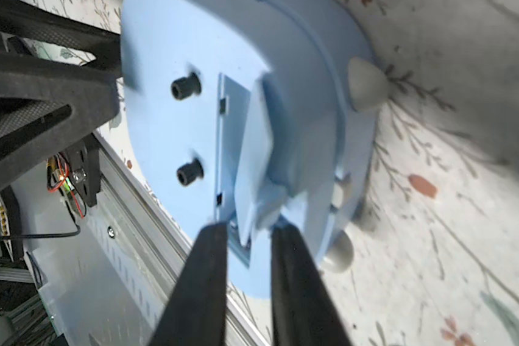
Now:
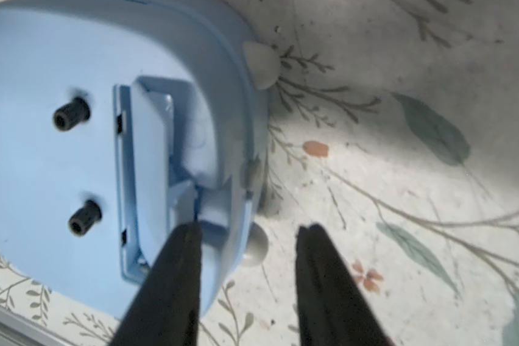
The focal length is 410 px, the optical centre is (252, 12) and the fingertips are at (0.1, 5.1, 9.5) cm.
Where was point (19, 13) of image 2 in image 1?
out of view
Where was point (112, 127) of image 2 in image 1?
[216, 107]
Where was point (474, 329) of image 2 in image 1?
out of view
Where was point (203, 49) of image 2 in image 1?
[300, 60]
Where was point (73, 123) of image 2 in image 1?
[185, 95]
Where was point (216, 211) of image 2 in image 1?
[294, 211]
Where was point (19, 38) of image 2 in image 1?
[155, 10]
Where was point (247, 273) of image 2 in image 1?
[337, 271]
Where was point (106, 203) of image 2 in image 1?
[207, 166]
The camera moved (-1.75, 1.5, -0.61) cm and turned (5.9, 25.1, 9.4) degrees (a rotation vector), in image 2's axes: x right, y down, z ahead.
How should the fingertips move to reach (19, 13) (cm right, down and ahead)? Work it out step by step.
Match in image 1: out of view, so can't triangulate
Depth ≈ 11.0 cm
Right of the camera = (x - centre x) × depth / focal length = (19 - 252) × 11.0 / 410 = -6.3 cm
Down from the camera = (y - centre y) × depth / focal length = (13 - 12) × 11.0 / 410 = 0.0 cm
Offset = (right, down, depth) - fingertips = (-6.3, 0.0, 11.0) - (0.1, 5.1, 9.5) = (-6.4, -5.1, 1.5) cm
Would closing now pinch that exact spot? no
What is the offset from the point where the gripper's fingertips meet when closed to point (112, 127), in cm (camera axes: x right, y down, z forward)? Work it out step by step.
Match in image 1: (216, 107)
Lens distortion: small
With the camera's turn undone = (216, 107) rotated by (-5.9, -25.1, -9.4) degrees = (35, 193)
Parallax in x = 35 - 112 = -77 px
Pixels from centre = 35 - 252 = -217 px
Depth = (focal length × move right - pixels from centre × move ahead) / parallax = (410 × (-1.75) - (-217) × (-0.61)) / (-77) = (-717.5 - 132.37) / (-77) = -849.87 / (-77) = 11.0 cm
Right of the camera ≈ -3.7 cm
Down from the camera ≈ 2.9 cm
Offset = (right, down, depth) - fingertips = (-3.7, 2.9, 11.0) - (0.1, 5.1, 9.5) = (-3.8, -2.2, 1.5) cm
Would closing now pinch that exact spot? no
